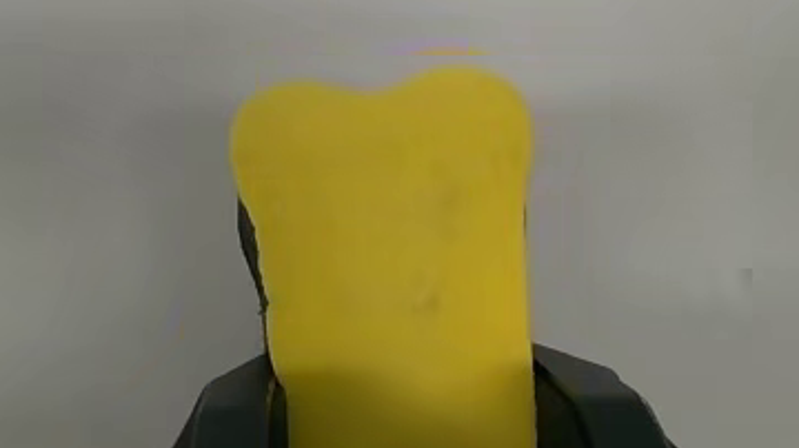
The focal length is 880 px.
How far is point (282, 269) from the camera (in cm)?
8.8
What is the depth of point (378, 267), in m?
0.087
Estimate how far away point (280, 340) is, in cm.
8.6
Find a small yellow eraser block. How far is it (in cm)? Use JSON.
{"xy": [382, 198], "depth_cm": 8.9}
